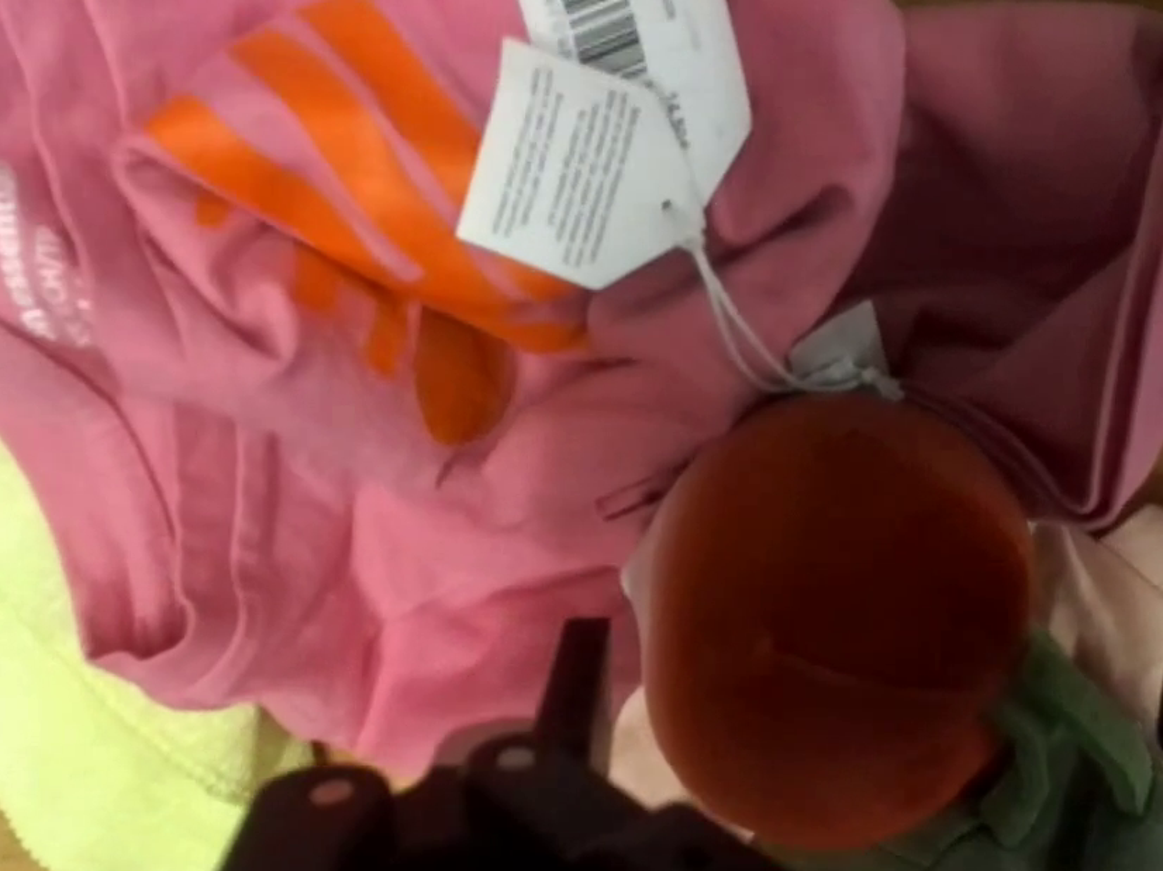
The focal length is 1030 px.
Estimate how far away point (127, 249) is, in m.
0.164
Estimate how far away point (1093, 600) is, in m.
0.223
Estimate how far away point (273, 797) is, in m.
0.107
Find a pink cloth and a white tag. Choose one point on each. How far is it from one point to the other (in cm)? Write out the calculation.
Pink cloth: at (1108, 192), depth: about 20.4 cm
White tag: at (583, 177), depth: about 16.7 cm
Difference in the image plane: about 10.0 cm
Depth difference = 20.4 - 16.7 = 3.7 cm
Total distance = sqrt(difference in the image plane^2 + depth difference^2) = sqrt(10.0^2 + 3.7^2) = 10.7 cm
